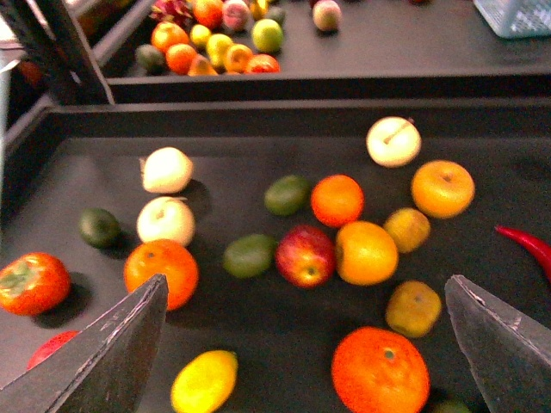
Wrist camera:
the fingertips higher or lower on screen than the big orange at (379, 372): higher
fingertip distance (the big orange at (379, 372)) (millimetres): 284
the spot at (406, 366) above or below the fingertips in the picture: below
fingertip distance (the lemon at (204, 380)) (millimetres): 332
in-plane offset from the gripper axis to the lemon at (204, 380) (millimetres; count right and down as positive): -87, 281
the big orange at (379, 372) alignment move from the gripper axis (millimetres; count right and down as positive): 93, 233
